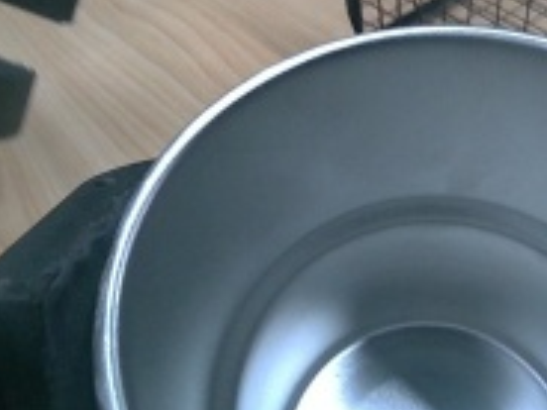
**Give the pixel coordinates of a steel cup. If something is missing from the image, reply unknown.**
(471, 277)

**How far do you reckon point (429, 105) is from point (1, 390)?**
Roughly 6.0 cm.

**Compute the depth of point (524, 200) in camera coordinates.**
Roughly 9.0 cm.

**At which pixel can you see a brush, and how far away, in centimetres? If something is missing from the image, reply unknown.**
unknown

